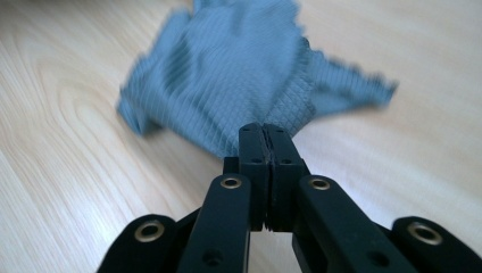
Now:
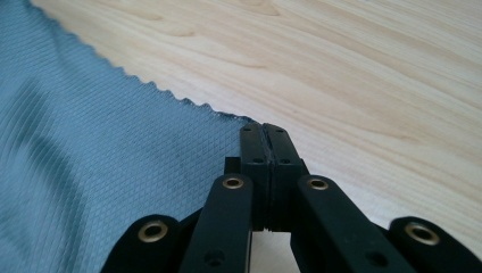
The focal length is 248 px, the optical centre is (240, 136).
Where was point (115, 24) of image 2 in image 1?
out of view
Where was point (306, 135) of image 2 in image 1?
[443, 71]
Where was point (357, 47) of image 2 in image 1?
out of view
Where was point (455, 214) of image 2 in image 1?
out of view
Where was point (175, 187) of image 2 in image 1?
[329, 85]
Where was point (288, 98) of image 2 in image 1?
[424, 39]
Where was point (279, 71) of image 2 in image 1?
[415, 17]
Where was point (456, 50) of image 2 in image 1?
out of view
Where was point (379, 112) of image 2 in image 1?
out of view
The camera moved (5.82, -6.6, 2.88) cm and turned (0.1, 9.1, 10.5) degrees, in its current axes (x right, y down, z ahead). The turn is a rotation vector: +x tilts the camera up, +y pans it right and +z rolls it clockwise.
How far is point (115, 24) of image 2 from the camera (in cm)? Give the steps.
In image 1: out of view, so can't triangulate
Estimated depth ≈ 19.8 cm
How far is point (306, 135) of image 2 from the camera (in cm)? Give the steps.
In image 1: (443, 71)
Lens distortion: small
Corrected for the turn = (443, 71) rotated by (-0.1, -9.1, -10.5) degrees = (371, 49)
Disparity in y = 49 − 135 = -86 px
Pixels from centre = 49 − 136 = -87 px
Depth = (focal length × move down − pixels from centre × move ahead) ÷ disparity = (248 × (-6.6) − (-87) × 2.88) ÷ (-86) = (-1636.8 − (-250.56)) ÷ (-86) = -1386.24 ÷ (-86) = 16.1 cm
